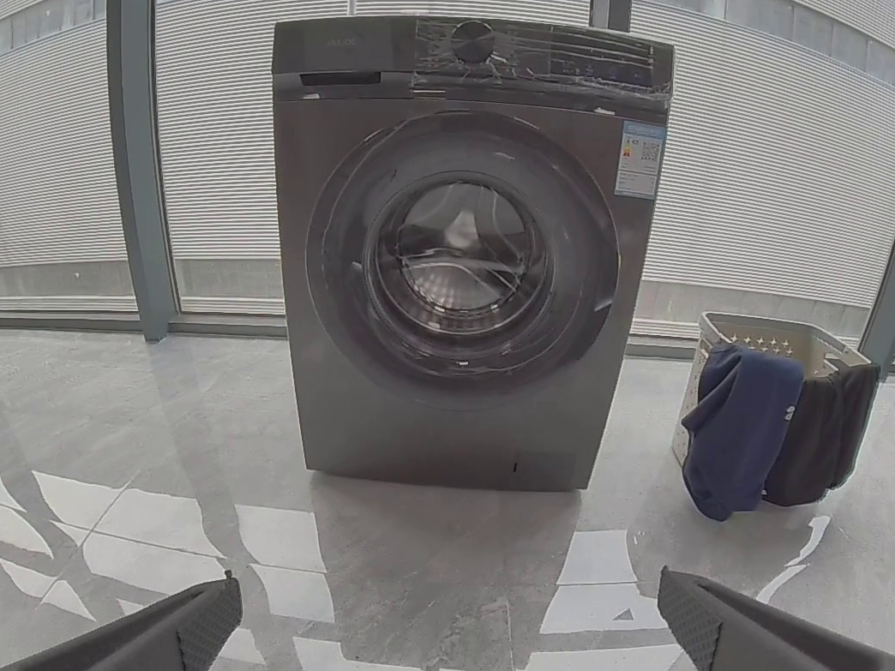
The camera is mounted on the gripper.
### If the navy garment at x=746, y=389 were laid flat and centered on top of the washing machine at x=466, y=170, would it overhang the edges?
no

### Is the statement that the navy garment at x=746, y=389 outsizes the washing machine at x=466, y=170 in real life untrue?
yes

